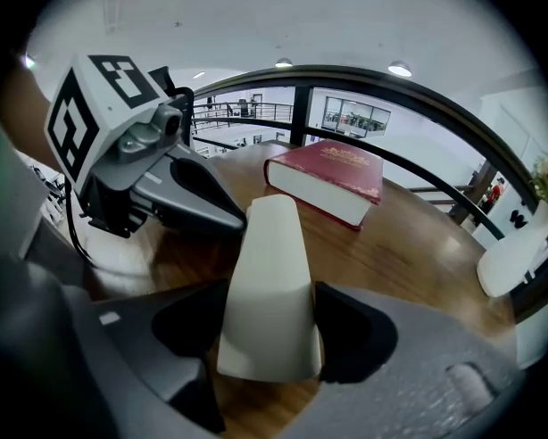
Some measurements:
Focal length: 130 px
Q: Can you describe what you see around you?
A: I see a brown wooden table with a dark red book and a white vase on it, and a pale, elongated object held in the gripper in front of me. Another gripper with a black-and-white marker cube is on the left. Behind the table are a dark railing and a bright, white indoor space with ceiling lights.
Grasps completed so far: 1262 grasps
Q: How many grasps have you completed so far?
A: I have completed 1262 grasps so far.
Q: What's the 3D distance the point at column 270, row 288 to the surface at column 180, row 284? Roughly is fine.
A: Between the point at column 270, row 288 and the surface at column 180, row 284, the distance is 0.09 m.
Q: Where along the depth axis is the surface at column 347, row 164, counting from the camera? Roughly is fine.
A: Seen from the camera, the surface at column 347, row 164 lies at a depth of 0.22 m.
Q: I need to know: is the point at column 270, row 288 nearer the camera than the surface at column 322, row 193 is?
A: Yep.
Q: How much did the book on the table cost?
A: I can't tell its price from the image.
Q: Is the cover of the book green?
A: No, the cover is dark red.
